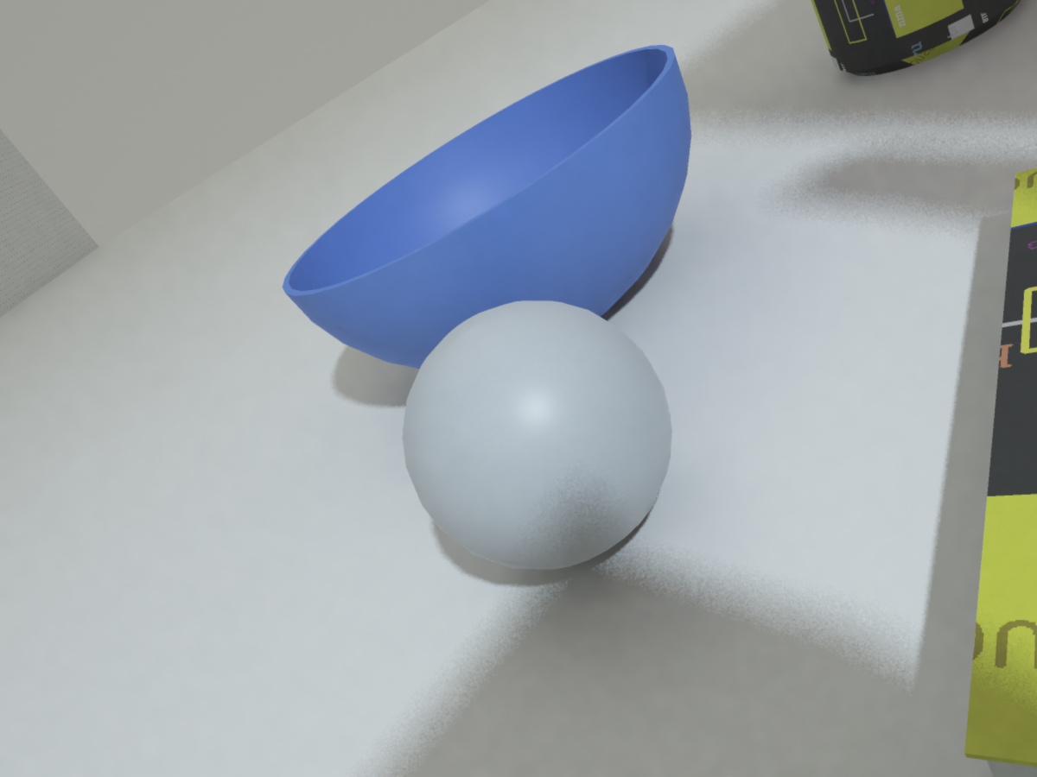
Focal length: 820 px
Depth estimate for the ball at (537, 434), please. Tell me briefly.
Its depth is about 17 cm.

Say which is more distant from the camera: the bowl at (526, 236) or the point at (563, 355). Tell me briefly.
The bowl at (526, 236) is further.

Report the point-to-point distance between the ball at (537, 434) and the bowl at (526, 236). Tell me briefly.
approx 10 cm

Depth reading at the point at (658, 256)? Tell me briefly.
Somewhere near 35 cm.

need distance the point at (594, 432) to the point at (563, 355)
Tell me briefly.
~2 cm

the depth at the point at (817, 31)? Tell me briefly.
Maybe 50 cm.

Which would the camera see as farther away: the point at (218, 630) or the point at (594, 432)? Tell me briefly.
The point at (218, 630), it's more distant.

